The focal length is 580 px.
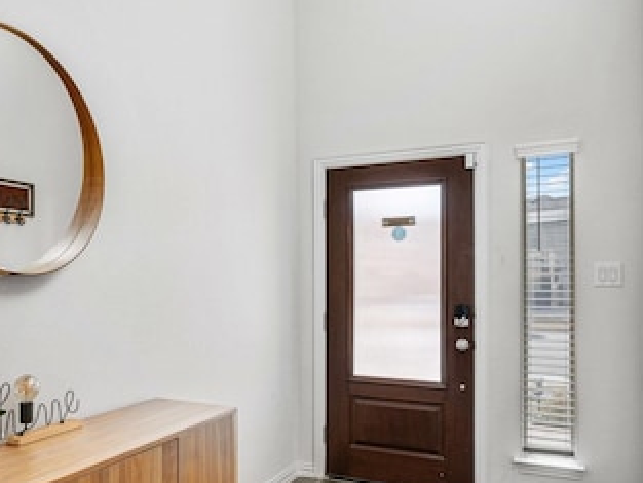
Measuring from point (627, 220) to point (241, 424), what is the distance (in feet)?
7.74

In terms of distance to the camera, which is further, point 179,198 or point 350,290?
point 350,290

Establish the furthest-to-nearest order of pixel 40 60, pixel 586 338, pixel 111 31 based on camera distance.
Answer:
pixel 586 338 > pixel 111 31 > pixel 40 60

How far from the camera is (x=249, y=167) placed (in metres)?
3.43

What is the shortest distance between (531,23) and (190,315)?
8.43 feet

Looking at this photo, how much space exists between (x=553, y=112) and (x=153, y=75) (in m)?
2.27

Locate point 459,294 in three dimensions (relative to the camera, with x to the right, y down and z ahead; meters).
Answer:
(0.79, 0.34, 3.65)

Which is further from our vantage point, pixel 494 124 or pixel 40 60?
pixel 494 124

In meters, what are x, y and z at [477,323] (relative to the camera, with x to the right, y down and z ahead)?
(0.89, 0.50, 3.59)

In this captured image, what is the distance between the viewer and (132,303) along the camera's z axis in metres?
2.36

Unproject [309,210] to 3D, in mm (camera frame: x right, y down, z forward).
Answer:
(-111, -200, 4004)

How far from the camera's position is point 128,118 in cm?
243

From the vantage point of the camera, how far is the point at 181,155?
2774 millimetres

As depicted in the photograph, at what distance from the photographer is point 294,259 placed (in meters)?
3.97

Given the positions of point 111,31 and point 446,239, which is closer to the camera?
point 111,31

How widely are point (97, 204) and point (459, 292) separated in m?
2.29

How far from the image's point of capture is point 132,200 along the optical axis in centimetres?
241

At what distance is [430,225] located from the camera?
3.75 m

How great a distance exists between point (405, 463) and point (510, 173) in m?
1.86

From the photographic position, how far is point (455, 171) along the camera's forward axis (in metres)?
3.71

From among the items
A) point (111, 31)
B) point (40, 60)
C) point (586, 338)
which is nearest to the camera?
point (40, 60)

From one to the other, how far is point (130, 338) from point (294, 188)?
6.44ft
